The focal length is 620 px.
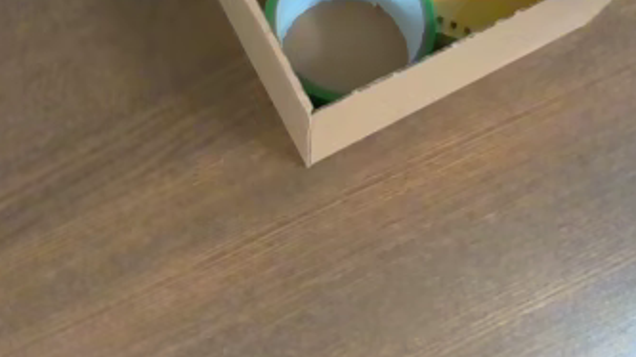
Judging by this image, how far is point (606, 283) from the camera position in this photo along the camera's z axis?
352 mm

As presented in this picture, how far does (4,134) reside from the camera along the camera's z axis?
36.2 centimetres

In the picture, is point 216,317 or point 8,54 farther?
point 8,54

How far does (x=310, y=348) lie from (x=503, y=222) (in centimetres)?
13.2

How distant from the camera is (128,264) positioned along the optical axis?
0.35 m

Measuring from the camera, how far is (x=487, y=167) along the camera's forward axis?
1.191ft

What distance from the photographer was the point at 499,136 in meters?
0.37

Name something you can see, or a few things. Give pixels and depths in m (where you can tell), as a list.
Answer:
- tape roll [352, 18]: 0.378 m
- container [468, 62]

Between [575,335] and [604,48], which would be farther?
[604,48]

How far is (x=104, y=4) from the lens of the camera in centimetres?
37.8

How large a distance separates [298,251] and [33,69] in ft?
0.63

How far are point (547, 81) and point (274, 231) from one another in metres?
0.19

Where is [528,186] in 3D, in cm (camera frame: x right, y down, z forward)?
(12.2, 0.5, 36.1)

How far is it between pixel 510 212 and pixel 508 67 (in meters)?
0.09

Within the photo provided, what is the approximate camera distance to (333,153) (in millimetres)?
363

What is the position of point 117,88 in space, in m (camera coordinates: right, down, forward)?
(-0.119, -0.053, 0.368)

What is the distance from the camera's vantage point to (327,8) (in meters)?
0.38

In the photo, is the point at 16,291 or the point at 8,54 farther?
the point at 8,54
